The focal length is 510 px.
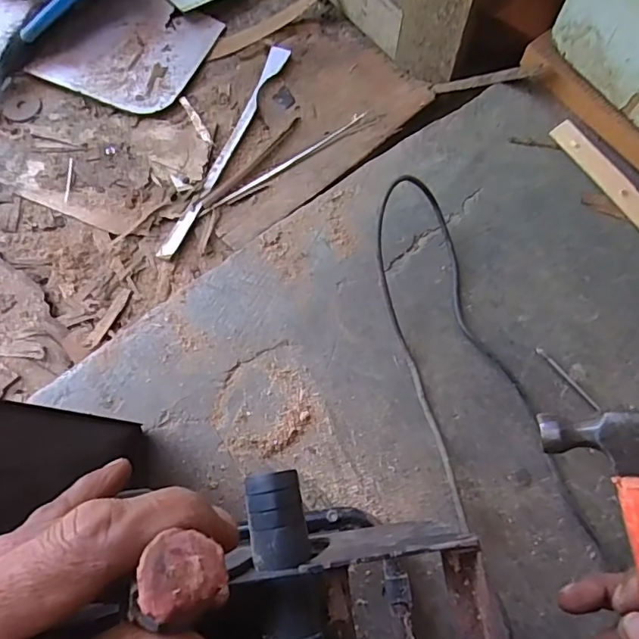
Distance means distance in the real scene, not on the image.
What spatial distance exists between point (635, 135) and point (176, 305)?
52.3 cm

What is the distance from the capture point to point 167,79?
76.2 centimetres

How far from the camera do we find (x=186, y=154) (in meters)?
0.727

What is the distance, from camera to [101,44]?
77.5 cm

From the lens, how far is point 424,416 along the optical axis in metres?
0.505

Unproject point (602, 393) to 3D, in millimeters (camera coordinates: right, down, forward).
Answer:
(284, 74, 511)

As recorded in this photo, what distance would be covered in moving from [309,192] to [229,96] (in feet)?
0.703

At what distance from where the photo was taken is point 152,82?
76.0cm

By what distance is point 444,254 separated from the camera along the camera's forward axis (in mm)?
549

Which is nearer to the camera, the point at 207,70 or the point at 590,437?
the point at 590,437

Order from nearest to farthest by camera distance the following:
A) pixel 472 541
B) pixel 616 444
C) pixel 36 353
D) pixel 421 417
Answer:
1. pixel 472 541
2. pixel 616 444
3. pixel 421 417
4. pixel 36 353

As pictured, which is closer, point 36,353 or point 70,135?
point 36,353

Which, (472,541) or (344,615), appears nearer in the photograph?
(472,541)

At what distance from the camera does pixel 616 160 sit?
57.4 cm

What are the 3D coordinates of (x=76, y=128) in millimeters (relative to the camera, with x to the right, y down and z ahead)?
(-365, -287, 763)

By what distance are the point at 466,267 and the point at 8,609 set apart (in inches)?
19.58

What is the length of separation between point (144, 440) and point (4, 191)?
1.546ft

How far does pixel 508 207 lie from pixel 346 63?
0.370 metres

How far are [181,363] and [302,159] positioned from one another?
0.357 m

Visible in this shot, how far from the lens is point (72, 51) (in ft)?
2.528

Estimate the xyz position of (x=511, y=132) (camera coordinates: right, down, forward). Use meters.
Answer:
(0.221, -0.215, 0.586)

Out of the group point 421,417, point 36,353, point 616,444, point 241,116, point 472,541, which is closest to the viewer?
point 472,541

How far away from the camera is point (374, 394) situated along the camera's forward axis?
51.5cm
